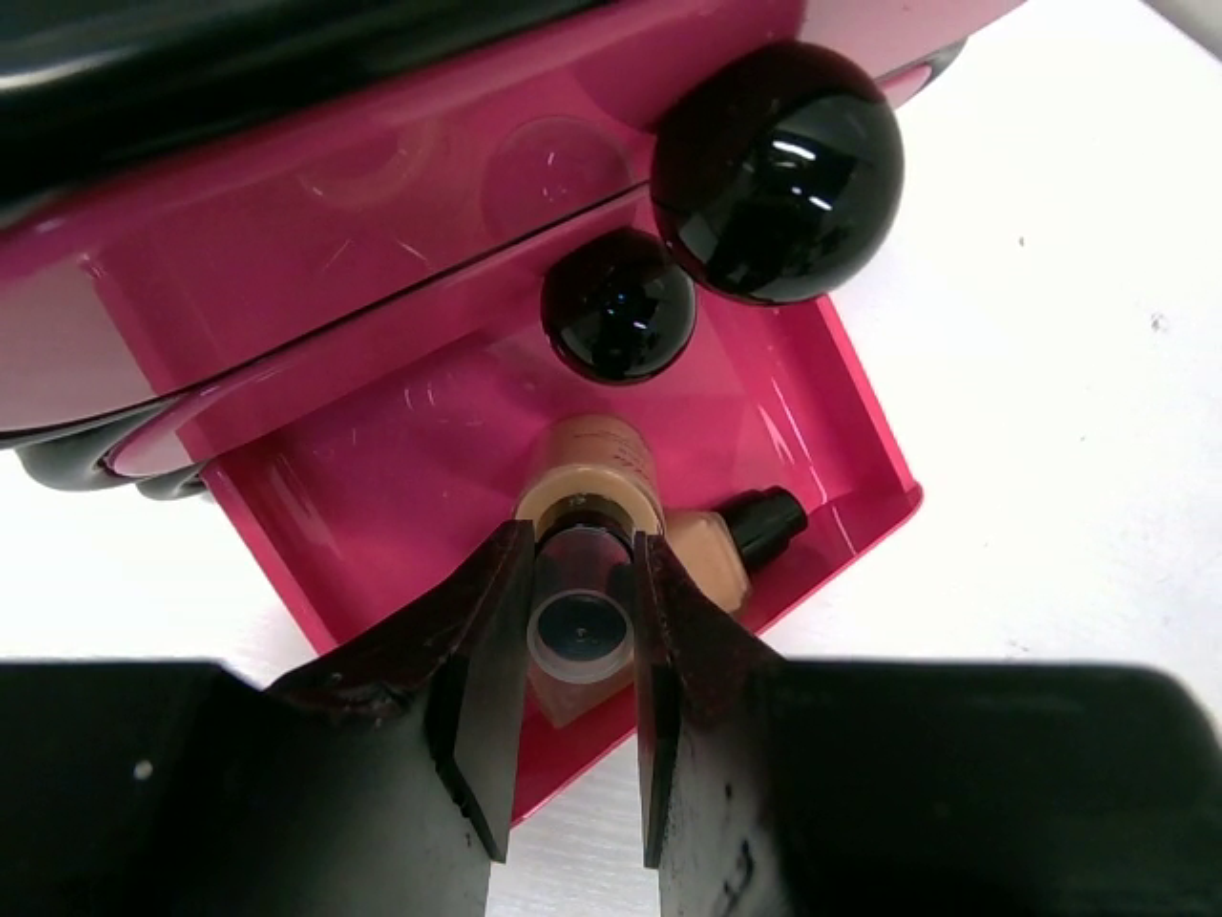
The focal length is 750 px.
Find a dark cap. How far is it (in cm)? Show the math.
Pixel: (766, 520)
Endpoints: (750, 492), (782, 553)
Size in pixels = sqrt((782 - 750)^2 + (553 - 492)^2) = 69 px
Actual size ≈ 2.2 cm
Depth = focal length * actual size / size in pixels = 750 * 2.2 / 69 = 23.9 cm
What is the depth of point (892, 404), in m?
0.281
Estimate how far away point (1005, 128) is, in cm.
31.1
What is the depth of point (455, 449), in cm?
21.9
